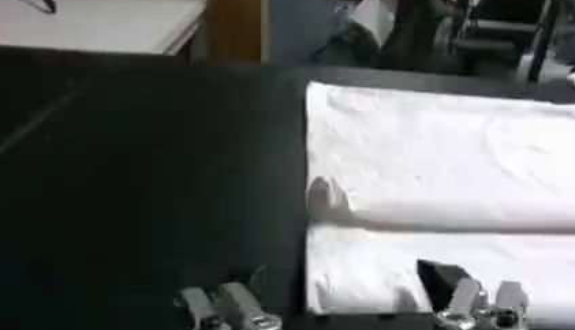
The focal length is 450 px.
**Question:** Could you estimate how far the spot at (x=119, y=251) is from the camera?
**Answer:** Roughly 27.3 centimetres from the viewpoint.

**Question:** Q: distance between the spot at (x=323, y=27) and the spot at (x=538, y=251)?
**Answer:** roughly 440.5 centimetres

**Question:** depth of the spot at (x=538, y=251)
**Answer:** Approximately 28.1 centimetres.

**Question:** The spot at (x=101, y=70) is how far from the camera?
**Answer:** The spot at (x=101, y=70) sits about 53.9 centimetres away.

